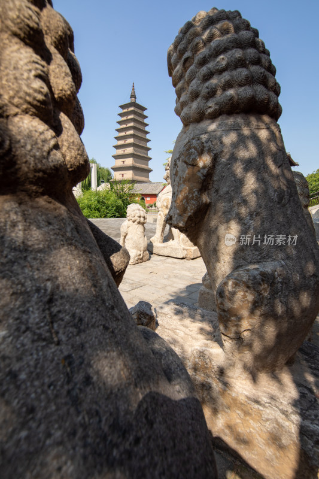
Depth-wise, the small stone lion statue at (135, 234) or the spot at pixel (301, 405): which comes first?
Between the small stone lion statue at (135, 234) and the spot at pixel (301, 405), the one closer to the camera is the spot at pixel (301, 405).

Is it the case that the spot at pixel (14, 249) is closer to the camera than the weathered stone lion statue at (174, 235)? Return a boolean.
true

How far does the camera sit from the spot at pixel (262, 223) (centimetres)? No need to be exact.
The distance between the lens and the spot at pixel (262, 223) is 150 cm.

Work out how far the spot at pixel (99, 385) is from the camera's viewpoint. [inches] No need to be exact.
The spot at pixel (99, 385) is at a depth of 39 in.

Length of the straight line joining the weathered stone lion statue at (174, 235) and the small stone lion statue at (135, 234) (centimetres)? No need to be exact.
Taking depth into account, the weathered stone lion statue at (174, 235) and the small stone lion statue at (135, 234) are 69 cm apart.

